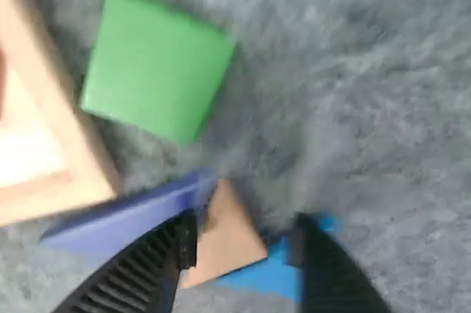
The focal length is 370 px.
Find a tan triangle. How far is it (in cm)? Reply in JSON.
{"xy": [231, 246], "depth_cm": 13.0}
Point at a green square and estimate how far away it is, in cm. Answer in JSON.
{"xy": [159, 63], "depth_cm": 10.4}
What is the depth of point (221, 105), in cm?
11.5
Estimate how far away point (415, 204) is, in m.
0.13
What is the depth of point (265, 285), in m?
0.14
